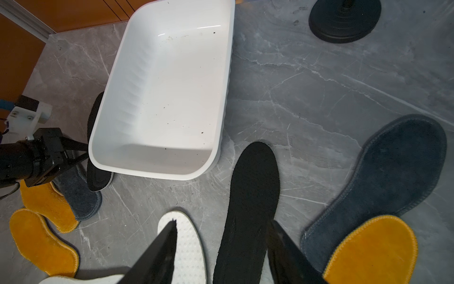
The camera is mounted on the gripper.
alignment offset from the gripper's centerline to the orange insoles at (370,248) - Right: 0.191 m and down: 0.122 m.
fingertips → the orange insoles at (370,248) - 0.236 m.
